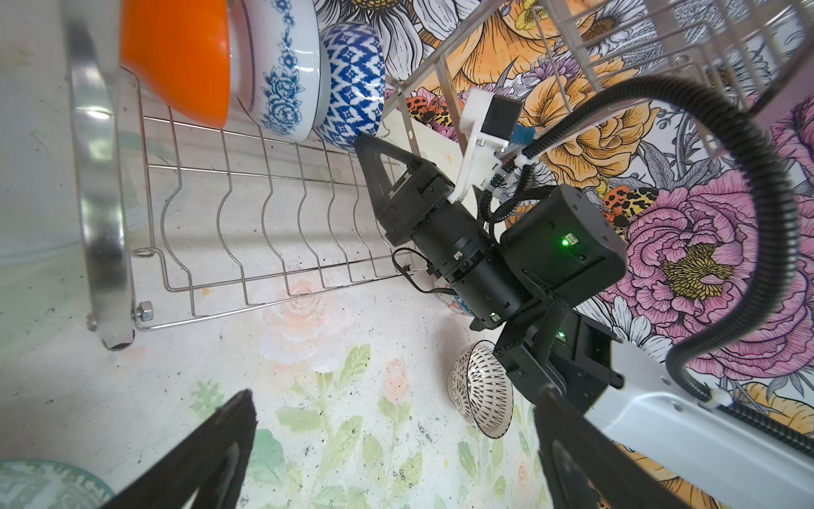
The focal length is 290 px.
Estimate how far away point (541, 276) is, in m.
0.211
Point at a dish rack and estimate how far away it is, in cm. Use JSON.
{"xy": [255, 232], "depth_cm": 28.8}
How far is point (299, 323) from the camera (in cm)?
29.1
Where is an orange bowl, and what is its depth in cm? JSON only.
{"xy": [174, 32], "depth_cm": 16.5}
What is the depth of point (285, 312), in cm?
28.5
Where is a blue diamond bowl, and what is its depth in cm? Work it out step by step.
Position in the image: (352, 43)
Endpoints: (330, 86), (384, 89)
Span in pixels = sqrt((384 - 330)**2 + (89 - 86)**2) = 54 px
Real span ~ 4.8 cm
Distance = focal length * real span / span in pixels = 290 * 4.8 / 54 = 25.8 cm
